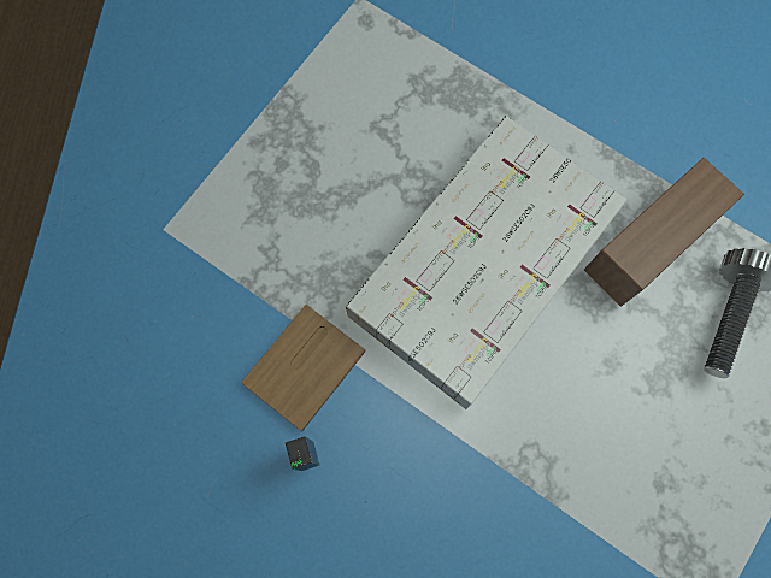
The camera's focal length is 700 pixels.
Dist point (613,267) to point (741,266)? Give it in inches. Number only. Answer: 4.3
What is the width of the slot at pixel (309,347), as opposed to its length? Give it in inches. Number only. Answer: 0.4
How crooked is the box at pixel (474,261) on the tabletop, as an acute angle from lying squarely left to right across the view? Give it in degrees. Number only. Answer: 51
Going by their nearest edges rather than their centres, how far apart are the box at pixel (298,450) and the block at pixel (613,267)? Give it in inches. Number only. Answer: 10.8
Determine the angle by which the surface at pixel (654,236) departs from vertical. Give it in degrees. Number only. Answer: 90
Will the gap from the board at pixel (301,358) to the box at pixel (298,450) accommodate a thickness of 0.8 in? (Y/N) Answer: N
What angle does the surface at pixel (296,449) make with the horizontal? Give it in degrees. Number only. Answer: 0
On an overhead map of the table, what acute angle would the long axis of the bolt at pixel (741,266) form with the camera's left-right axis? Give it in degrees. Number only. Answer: 65
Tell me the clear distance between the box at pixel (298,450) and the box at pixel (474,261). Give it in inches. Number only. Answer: 3.9
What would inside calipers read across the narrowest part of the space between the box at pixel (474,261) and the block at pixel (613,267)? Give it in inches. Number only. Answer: 0.3
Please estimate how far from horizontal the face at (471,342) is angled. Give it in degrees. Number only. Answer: 0
